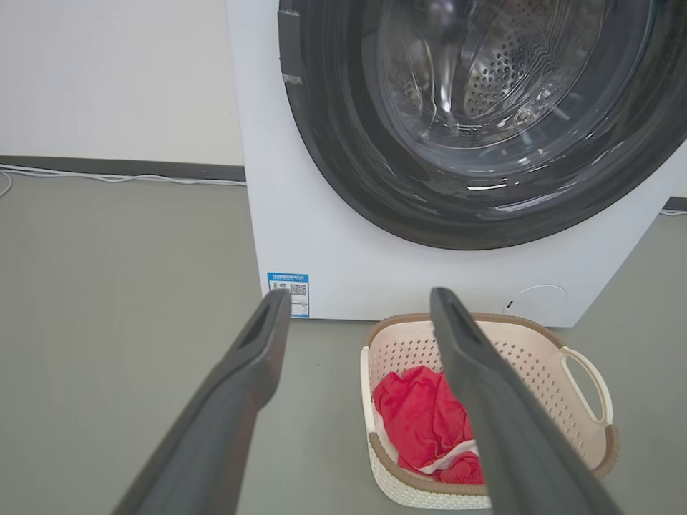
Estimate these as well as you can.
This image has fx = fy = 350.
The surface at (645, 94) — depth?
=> 14 in
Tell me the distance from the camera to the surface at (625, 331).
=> 27 in
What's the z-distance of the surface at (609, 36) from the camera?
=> 14 in
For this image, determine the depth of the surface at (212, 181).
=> 41 in
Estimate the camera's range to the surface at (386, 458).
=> 14 in
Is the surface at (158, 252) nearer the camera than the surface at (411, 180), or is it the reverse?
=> the surface at (411, 180)
